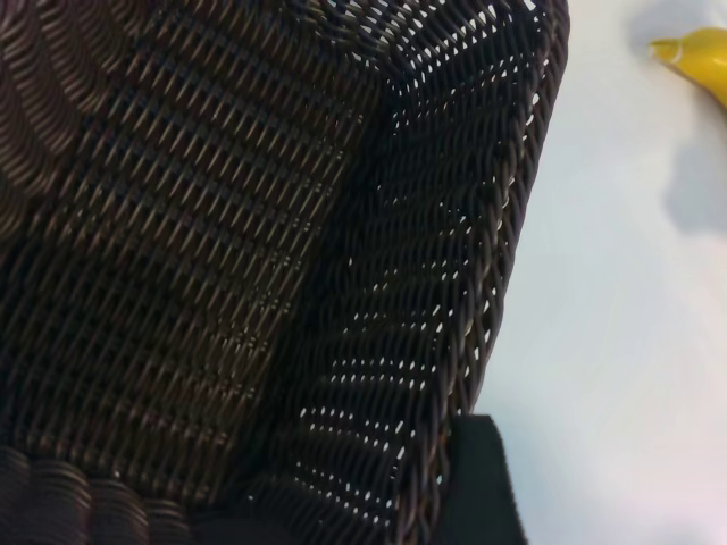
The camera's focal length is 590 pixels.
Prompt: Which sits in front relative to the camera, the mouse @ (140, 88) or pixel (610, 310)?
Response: I can't find the mouse in this picture.

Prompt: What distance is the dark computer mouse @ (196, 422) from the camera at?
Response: I'd need a view that shows the dark computer mouse, and this one doesn't.

